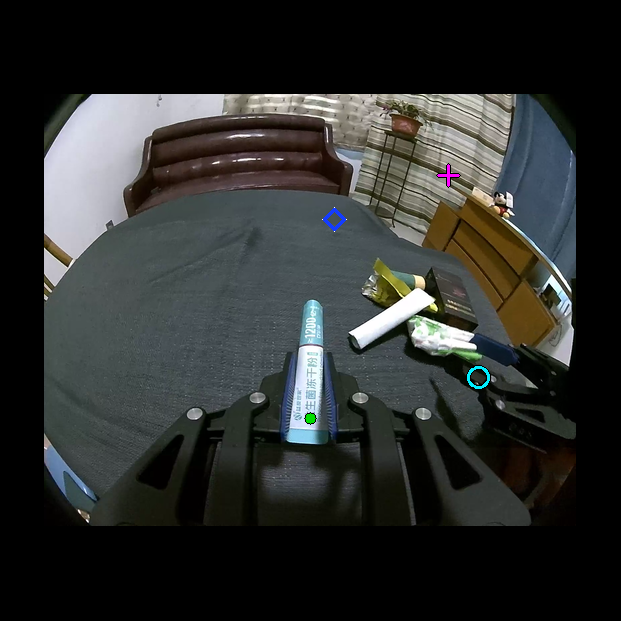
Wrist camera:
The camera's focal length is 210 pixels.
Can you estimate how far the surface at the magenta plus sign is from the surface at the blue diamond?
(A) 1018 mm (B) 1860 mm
B
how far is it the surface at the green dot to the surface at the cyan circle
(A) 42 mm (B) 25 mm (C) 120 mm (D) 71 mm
C
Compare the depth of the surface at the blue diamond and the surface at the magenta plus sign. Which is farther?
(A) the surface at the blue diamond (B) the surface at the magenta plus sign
B
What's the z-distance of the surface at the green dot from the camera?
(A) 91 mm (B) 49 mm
A
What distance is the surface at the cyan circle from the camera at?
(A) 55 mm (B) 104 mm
B
